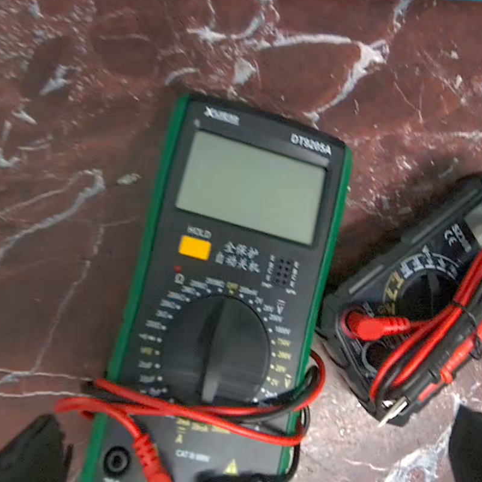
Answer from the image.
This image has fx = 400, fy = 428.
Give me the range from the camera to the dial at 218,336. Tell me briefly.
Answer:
About 165 millimeters.
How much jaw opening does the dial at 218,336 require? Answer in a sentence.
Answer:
It's about 44 millimeters across.
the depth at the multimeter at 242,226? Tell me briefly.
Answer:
180 millimeters from the camera.
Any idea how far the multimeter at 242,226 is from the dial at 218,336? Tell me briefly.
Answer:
About 45 millimeters.
